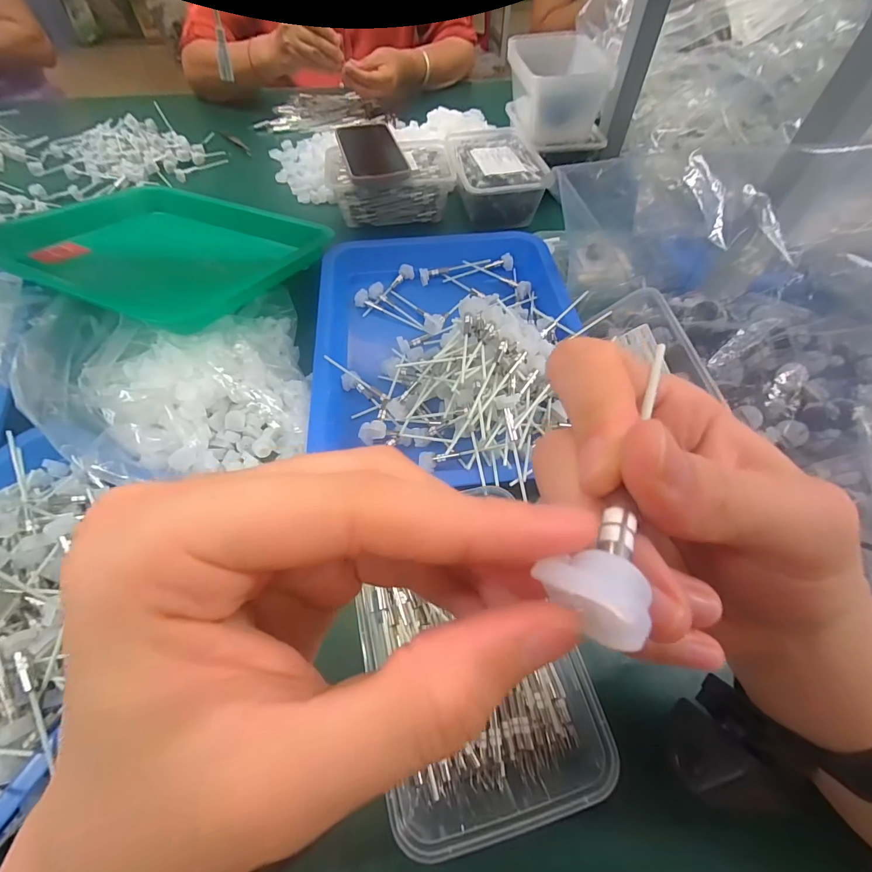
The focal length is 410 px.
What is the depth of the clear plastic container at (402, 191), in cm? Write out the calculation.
Edge pixels: (327, 184), (455, 174)
Real span ≈ 18.0 cm
Apparent span = √((455 - 327)² + (184 - 174)²) = 128 px
Distance = focal length · real span / apparent span = 410 · 18.0 / 128 = 57.7 cm
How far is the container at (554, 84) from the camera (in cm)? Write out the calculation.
Edge pixels: (560, 32), (560, 144)
Real span ≈ 16.0 cm
Apparent span = 144 - 32 = 112 px
Distance = focal length · real span / apparent span = 410 · 16.0 / 112 = 58.6 cm
